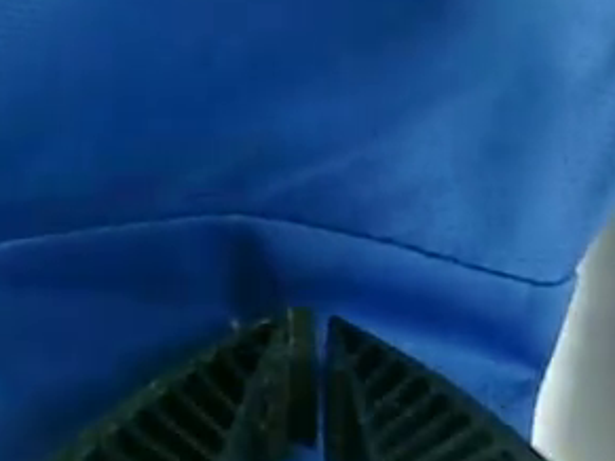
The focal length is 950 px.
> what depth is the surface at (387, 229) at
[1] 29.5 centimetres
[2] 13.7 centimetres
[2] 13.7 centimetres
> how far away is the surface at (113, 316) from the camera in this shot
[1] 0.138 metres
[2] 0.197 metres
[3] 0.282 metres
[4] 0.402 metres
[1] 0.138 metres
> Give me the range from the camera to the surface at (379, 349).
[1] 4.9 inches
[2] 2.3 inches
[1] 4.9 inches
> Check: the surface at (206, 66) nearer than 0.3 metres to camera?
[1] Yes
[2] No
[1] Yes
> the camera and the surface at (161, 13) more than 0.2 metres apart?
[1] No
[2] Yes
[1] No
